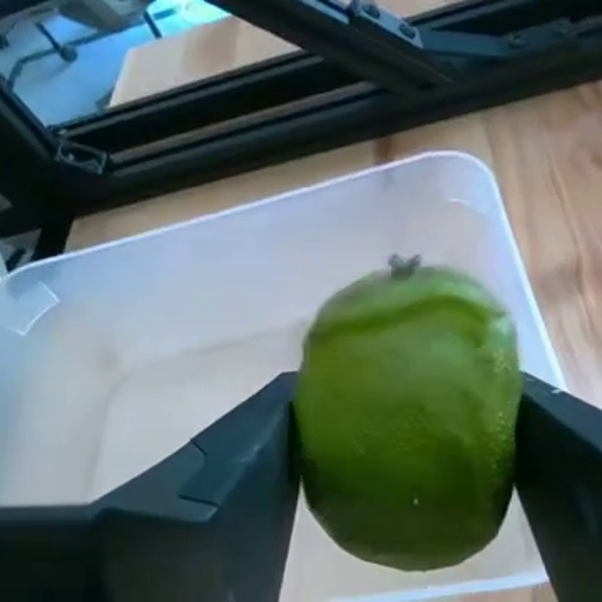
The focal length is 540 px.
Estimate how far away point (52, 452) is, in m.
0.21
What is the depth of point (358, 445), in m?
0.09
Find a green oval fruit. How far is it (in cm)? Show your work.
Position in the image: (408, 373)
Edge pixels: (392, 566), (419, 266)
Size in pixels = √((419 - 392)² + (566 - 266)²) = 301 px
Real size ≈ 5.2 cm
Depth = focal length × real size / size in pixels = 540 × 5.2 / 301 = 9.3 cm
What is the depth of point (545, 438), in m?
0.09
